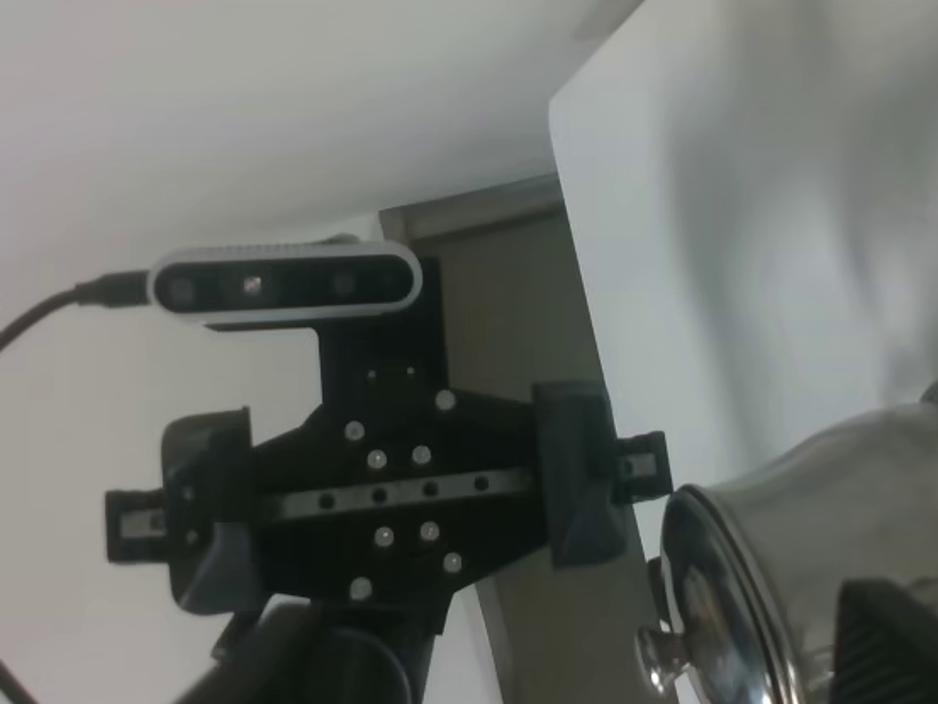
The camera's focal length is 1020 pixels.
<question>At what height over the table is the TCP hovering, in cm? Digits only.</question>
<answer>14.4</answer>
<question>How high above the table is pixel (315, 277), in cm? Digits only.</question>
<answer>16.7</answer>
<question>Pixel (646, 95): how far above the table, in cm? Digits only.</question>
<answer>0.0</answer>
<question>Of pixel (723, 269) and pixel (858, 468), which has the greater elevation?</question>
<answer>pixel (858, 468)</answer>
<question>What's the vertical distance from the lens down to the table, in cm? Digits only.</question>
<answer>16.3</answer>
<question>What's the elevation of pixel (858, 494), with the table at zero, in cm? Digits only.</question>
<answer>5.4</answer>
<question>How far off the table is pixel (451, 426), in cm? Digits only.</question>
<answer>14.3</answer>
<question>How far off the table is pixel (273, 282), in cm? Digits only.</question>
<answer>17.6</answer>
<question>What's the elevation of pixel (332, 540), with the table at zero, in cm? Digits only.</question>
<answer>17.6</answer>
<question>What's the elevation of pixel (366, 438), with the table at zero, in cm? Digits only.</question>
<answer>16.3</answer>
